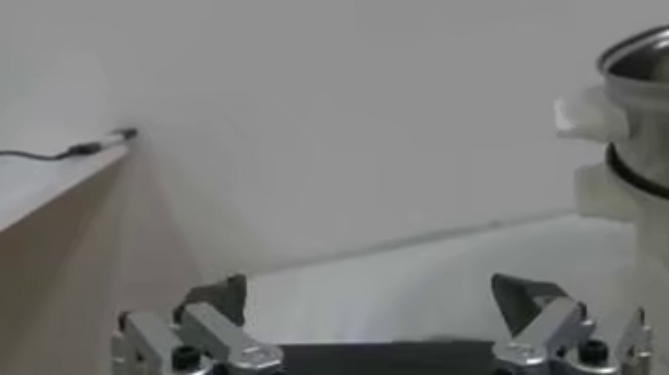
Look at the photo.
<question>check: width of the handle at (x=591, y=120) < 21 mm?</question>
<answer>no</answer>
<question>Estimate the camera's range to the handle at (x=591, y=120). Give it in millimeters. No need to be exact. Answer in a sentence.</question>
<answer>I'd say 417 mm.</answer>
